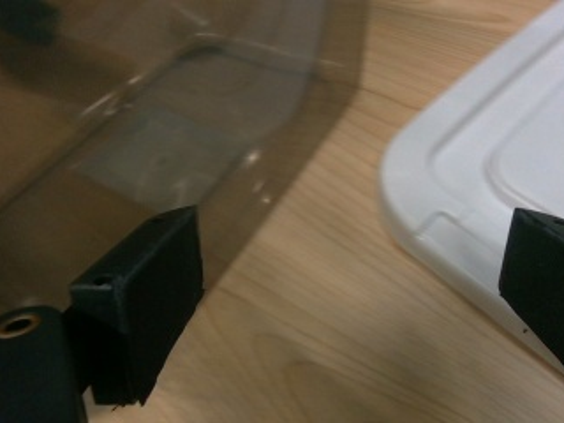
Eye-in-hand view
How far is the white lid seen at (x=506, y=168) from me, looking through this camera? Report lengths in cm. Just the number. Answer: 14.2
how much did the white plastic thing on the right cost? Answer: the photo doesn't show a price, so i can't tell.
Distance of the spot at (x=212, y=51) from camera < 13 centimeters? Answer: No
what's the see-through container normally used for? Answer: holding or storing things
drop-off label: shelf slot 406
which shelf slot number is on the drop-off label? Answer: slot 406
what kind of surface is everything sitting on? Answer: it's a light surface with a wood grain pattern.
